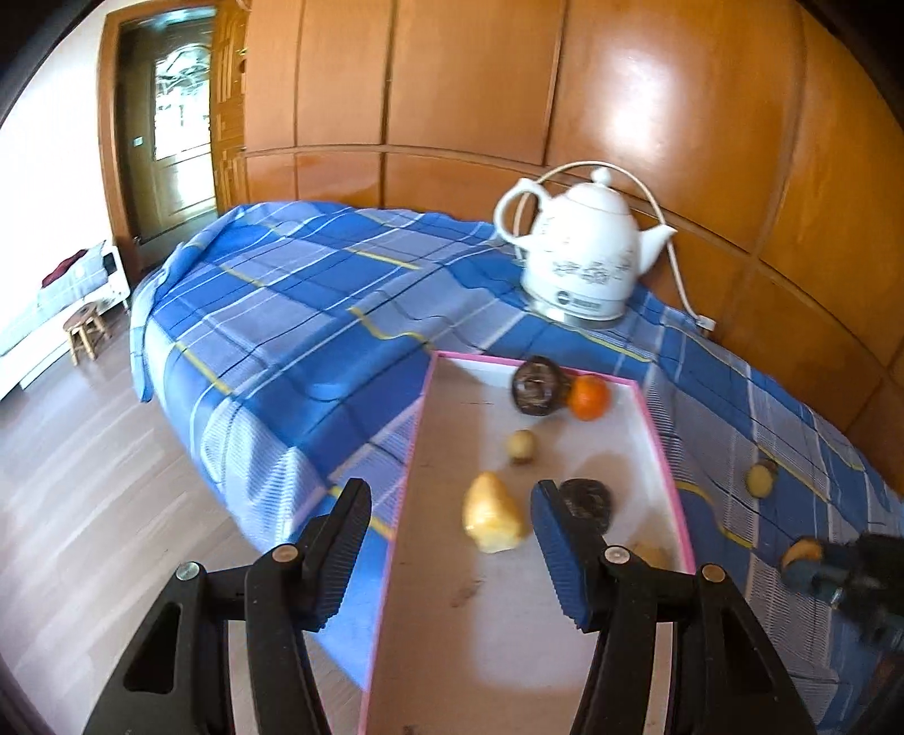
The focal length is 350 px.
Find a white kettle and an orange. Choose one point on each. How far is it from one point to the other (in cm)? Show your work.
White kettle: pixel (585, 246), depth ≈ 34.8 cm
Orange: pixel (588, 399), depth ≈ 27.0 cm
Offset in the image plane ≈ 17.7 cm
Depth offset = 34.8 - 27.0 = 7.8 cm
Total distance = √(offset in the image plane² + depth offset²) = √(17.7² + 7.8²) = 19.3 cm
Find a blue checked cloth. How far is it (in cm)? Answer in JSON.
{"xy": [287, 333], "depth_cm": 35.1}
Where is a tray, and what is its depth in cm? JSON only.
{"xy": [478, 649], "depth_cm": 15.4}
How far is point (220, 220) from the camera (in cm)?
54.9
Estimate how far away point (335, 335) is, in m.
0.330
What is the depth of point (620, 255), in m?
0.346
